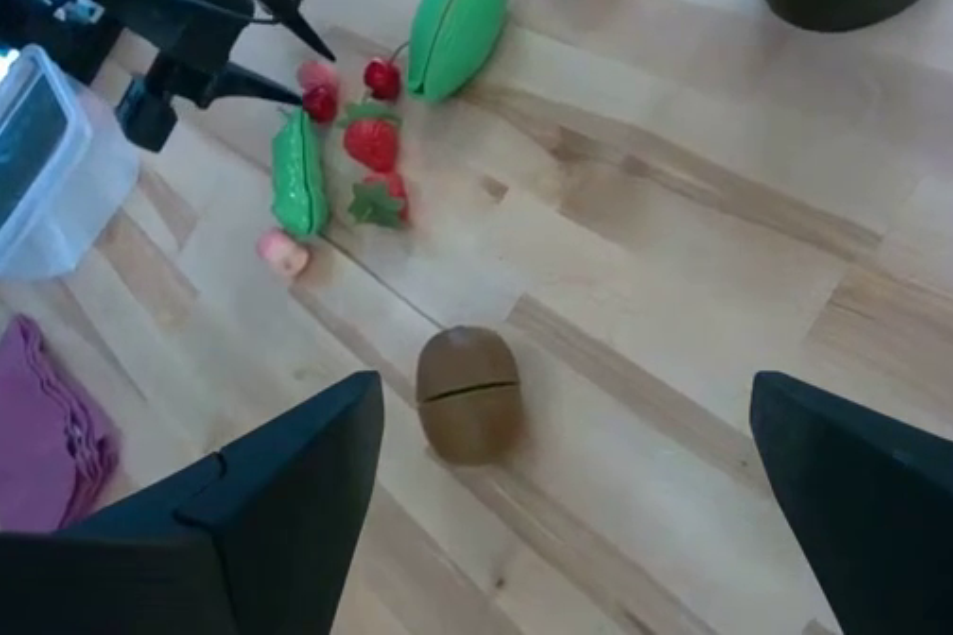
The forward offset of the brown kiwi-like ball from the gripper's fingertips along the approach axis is 148 mm.
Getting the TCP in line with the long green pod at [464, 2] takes 46 mm to the left and 87 mm up.
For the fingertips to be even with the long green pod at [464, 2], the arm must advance 282 mm.
